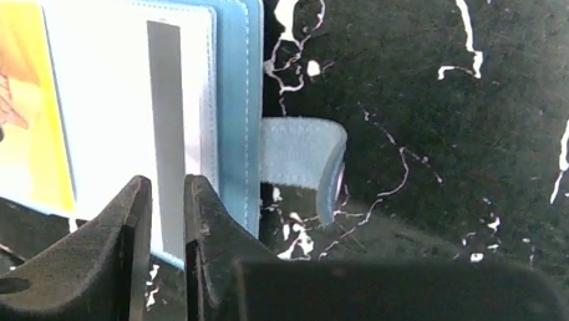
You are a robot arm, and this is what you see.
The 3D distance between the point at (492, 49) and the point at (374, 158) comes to 4.4 cm.
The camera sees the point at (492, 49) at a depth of 14.2 cm.
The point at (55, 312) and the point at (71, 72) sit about 14.9 cm from each other.
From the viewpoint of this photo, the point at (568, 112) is 14.4 cm away.
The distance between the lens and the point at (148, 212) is 13.3 cm.
